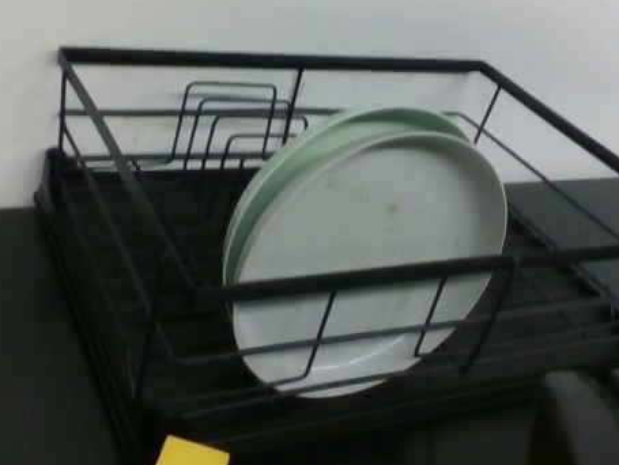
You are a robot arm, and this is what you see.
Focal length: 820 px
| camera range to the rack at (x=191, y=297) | 41.3 centimetres |
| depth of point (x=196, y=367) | 53.2 centimetres |
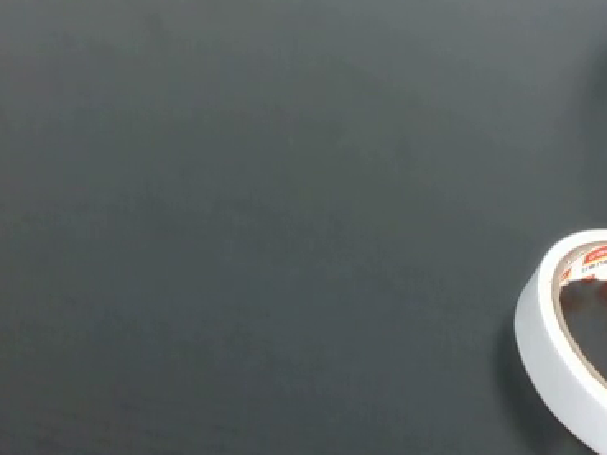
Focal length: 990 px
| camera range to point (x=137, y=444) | 26.6 centimetres |
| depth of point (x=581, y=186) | 40.7 centimetres |
